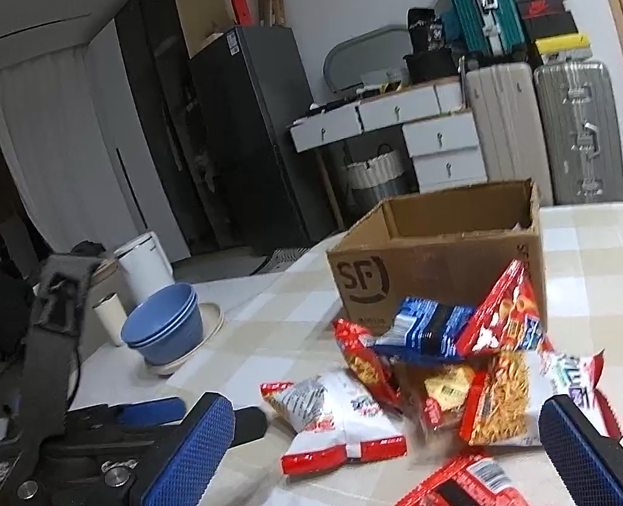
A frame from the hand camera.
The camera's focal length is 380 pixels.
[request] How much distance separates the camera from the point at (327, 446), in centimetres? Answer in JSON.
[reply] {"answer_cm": 23.1}
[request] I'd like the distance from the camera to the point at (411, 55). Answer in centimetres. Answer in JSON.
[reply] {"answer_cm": 166.4}
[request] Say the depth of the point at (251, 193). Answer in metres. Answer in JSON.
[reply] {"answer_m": 2.535}
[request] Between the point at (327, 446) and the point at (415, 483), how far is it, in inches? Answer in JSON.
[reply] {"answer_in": 2.6}
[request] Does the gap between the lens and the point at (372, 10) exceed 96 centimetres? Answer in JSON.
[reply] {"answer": true}
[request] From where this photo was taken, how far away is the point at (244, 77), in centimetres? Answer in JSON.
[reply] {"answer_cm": 212.2}
